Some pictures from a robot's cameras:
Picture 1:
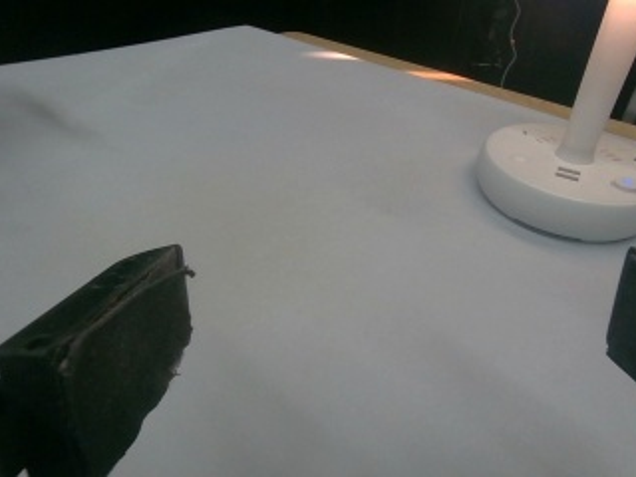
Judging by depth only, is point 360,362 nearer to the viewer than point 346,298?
yes
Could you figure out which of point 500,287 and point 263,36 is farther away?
point 263,36
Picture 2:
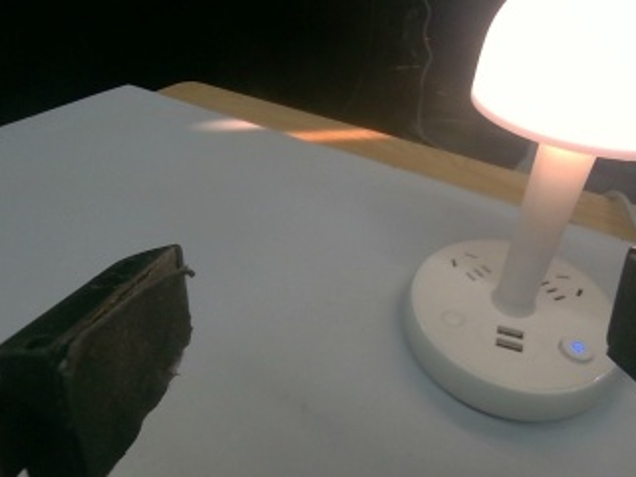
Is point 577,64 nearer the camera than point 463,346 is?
yes
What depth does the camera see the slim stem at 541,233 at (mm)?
191 mm
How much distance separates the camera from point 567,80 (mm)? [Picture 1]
1498 mm
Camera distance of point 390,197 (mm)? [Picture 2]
369 mm
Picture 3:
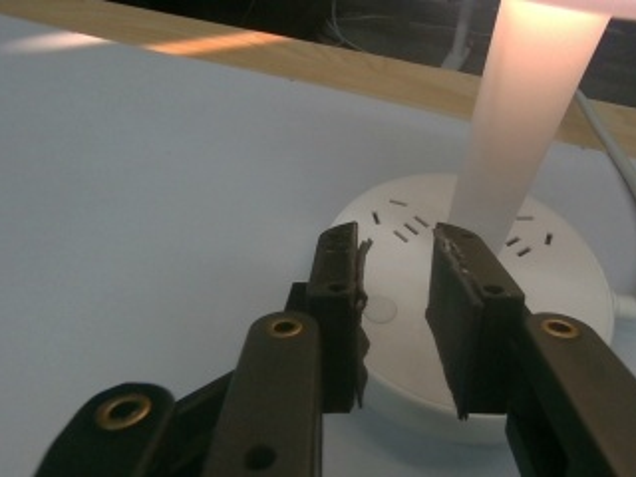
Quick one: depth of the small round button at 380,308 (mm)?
155 mm
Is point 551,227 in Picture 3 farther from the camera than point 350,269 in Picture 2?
no
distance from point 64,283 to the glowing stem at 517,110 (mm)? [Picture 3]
200 mm
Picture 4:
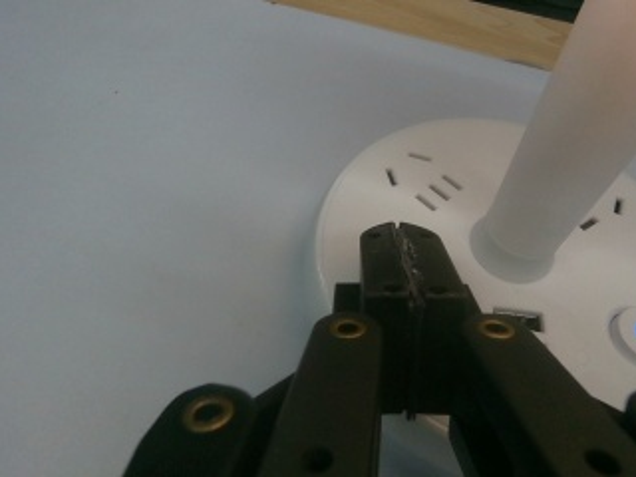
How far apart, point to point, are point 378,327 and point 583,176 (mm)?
53 mm
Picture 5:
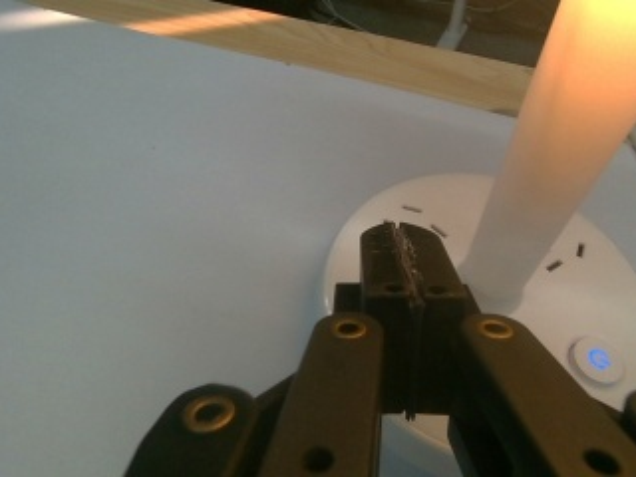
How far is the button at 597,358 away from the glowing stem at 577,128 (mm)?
82 mm
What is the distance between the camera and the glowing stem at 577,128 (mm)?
81 mm
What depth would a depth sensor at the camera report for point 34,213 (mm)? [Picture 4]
166 mm
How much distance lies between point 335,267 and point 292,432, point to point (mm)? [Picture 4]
69 mm
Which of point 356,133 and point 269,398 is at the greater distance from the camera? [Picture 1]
point 356,133
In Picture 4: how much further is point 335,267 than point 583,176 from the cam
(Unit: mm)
36 mm
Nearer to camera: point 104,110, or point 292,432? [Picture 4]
point 292,432
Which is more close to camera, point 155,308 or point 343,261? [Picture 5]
point 343,261
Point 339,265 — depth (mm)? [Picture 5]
153 mm
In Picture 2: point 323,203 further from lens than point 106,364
yes
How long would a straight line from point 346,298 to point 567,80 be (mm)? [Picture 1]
1677 mm
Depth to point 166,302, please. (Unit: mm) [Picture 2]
82 mm
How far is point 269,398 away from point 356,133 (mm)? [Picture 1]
249 mm
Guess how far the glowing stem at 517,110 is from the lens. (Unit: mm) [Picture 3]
101 mm
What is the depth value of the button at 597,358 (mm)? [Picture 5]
126 mm
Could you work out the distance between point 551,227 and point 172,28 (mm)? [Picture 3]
380 mm
